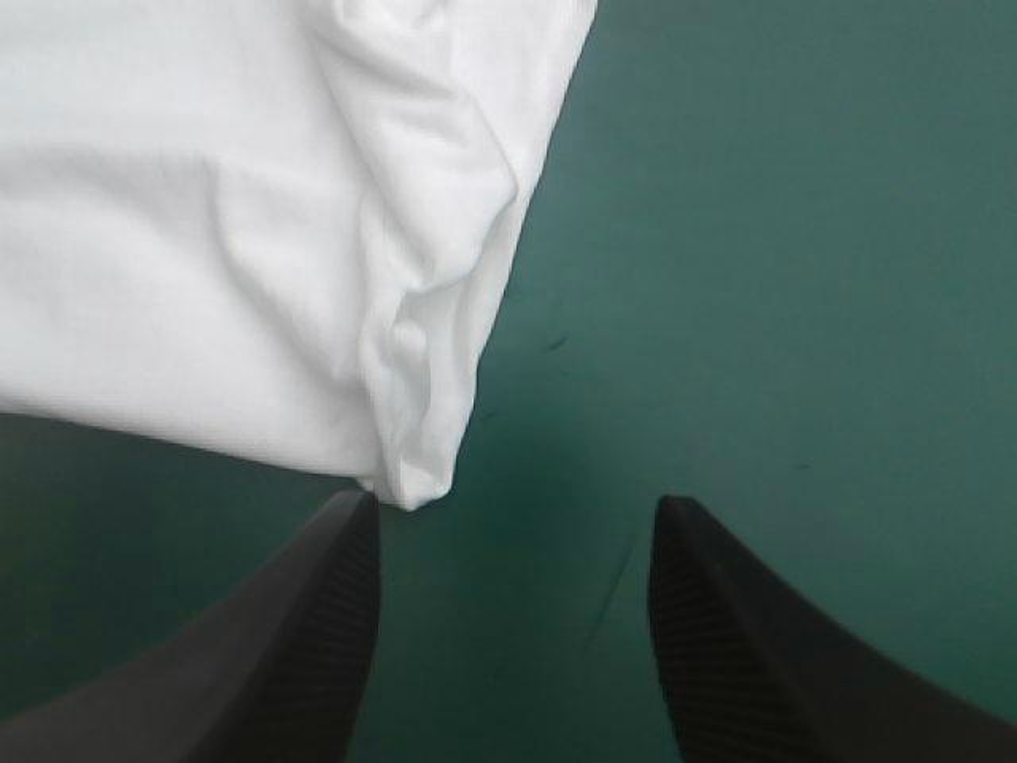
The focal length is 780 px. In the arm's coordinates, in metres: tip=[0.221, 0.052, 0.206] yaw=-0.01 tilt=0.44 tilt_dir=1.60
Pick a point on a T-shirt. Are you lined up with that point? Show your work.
T-shirt: pixel (266, 197)
Going straight down, the gripper lands at: (516, 477)
Gap right in the picture ~ -0.079 m
Gap up in the picture ~ 0.086 m
Picture right, in the arm's axes = (cos(yaw), sin(yaw)) = (cos(-0.01), sin(-0.01)) = (1.000, -0.010)
Picture up, in the arm's axes = (-sin(yaw), cos(yaw)) = (0.010, 1.000)
Move = gap right * picture right + gap up * picture up = -0.079 * (1.000, -0.010) + 0.086 * (0.010, 1.000) = (-0.078, 0.087) m
New position = tip + move = (0.221, 0.052) + (-0.078, 0.087) = (0.143, 0.139) m
Distance to move = sqrt((-0.078)**2 + 0.087**2) = 0.117 m
Lined up (within 0.02 m)? 0.117 >= 0.02, so no
